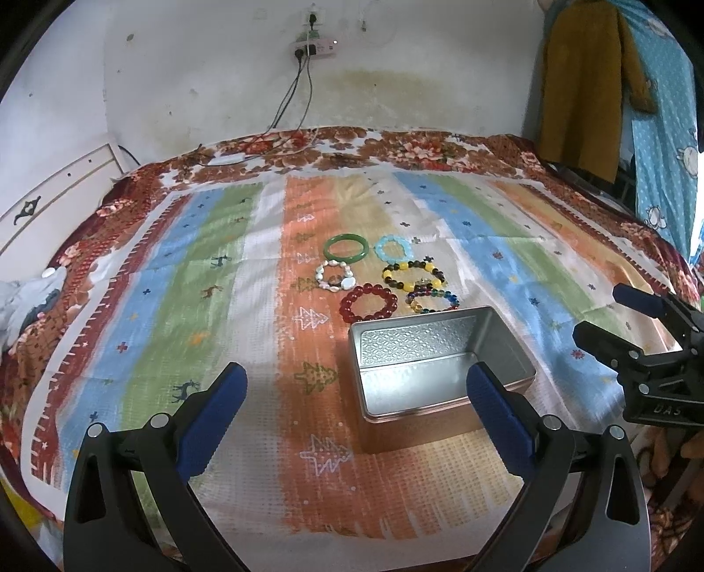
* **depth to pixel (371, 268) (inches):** 15.9
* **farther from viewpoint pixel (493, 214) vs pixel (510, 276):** pixel (493, 214)
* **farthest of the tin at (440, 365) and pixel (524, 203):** pixel (524, 203)
